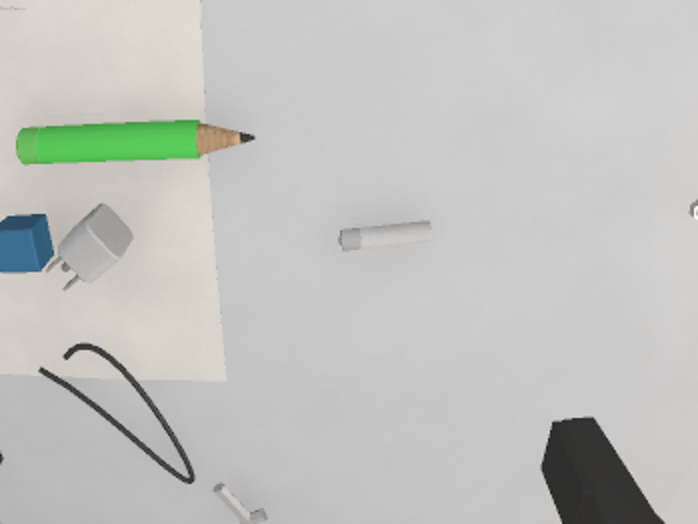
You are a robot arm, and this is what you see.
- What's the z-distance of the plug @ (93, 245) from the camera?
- The plug @ (93, 245) appears at a camera distance of 0.278 m.
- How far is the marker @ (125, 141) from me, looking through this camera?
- The image puts the marker @ (125, 141) at a depth of 0.275 m.
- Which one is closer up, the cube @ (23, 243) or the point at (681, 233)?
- Depth-wise, of the cube @ (23, 243) and the point at (681, 233), the nearer is the cube @ (23, 243).
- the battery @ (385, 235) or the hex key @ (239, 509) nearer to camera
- Checking the battery @ (385, 235) against the hex key @ (239, 509), the one with less depth is the battery.
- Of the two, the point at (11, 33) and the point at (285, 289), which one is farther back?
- Between the point at (11, 33) and the point at (285, 289), the greater distance from the camera belongs to the point at (285, 289).
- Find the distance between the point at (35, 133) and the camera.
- The point at (35, 133) is at a depth of 0.273 m.
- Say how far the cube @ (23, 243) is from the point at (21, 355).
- Going straight from the cube @ (23, 243) to the point at (21, 355) covers 0.087 m.
